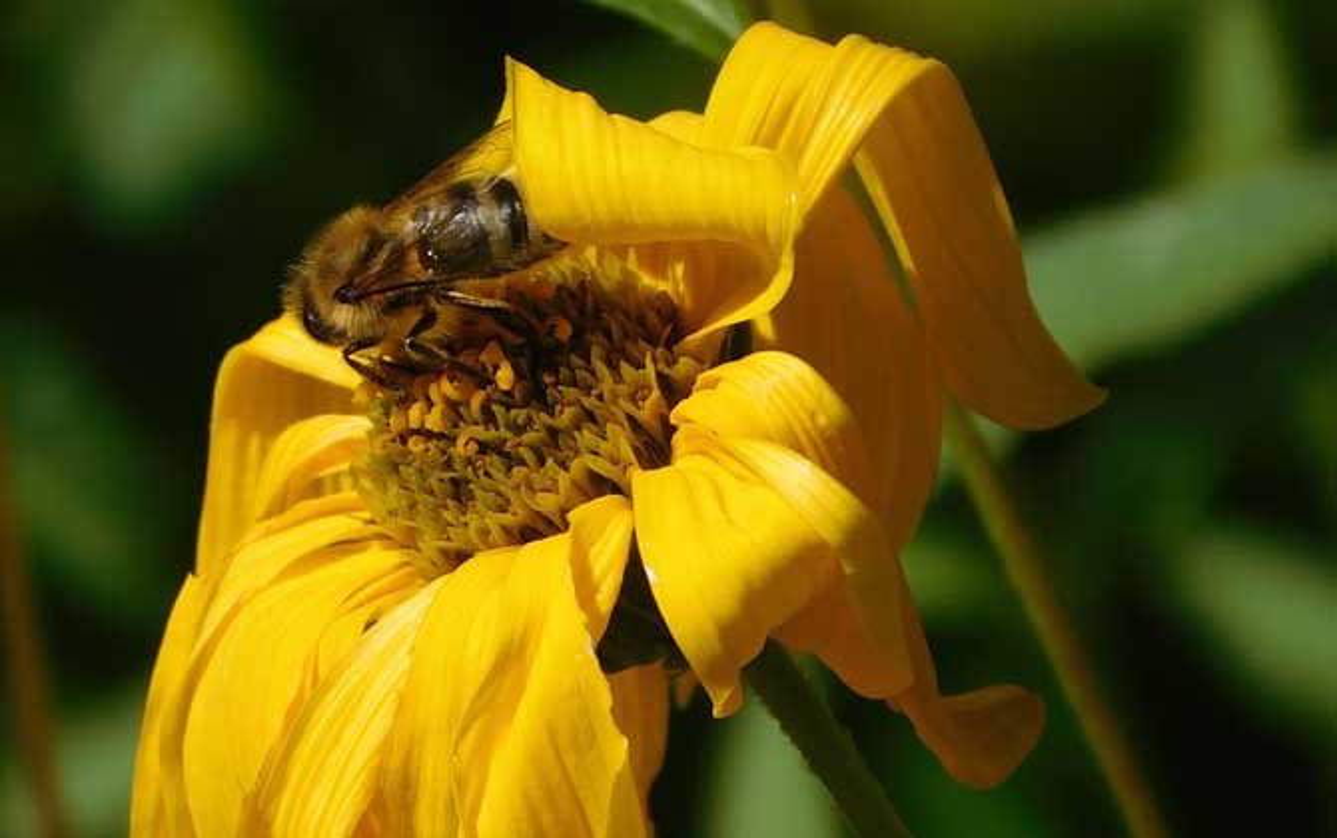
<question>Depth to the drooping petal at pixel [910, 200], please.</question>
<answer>17.6 centimetres</answer>
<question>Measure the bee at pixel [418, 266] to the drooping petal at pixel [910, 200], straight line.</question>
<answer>2.7 centimetres</answer>
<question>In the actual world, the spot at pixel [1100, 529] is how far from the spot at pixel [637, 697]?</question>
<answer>5.8 centimetres</answer>
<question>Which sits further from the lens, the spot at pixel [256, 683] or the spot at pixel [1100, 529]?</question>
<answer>the spot at pixel [1100, 529]</answer>
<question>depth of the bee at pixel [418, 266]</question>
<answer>18.8 centimetres</answer>
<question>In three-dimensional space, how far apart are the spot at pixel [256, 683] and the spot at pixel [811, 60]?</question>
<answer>4.0 centimetres</answer>
